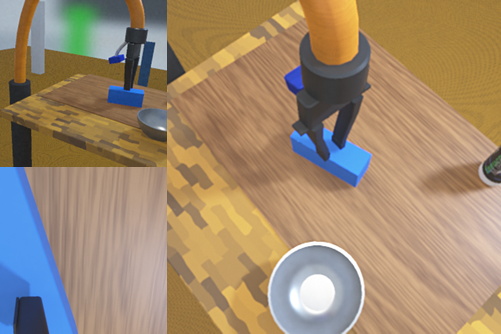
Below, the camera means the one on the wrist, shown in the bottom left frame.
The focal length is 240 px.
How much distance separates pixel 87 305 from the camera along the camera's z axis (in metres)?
0.175

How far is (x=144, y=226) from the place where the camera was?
6.36 inches

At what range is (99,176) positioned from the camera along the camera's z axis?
14.5 centimetres

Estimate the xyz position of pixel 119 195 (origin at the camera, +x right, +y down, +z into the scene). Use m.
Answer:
(0.022, -0.034, 0.151)

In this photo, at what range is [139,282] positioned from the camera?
0.176m

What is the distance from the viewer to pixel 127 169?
0.481 ft

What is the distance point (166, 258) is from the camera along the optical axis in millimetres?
172

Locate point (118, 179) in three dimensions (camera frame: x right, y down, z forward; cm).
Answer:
(2.1, -4.3, 14.8)

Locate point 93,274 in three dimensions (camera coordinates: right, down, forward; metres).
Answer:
(0.007, 0.017, 0.167)

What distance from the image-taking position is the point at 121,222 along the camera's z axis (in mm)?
158

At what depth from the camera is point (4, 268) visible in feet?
0.315

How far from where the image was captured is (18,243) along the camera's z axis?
0.306ft
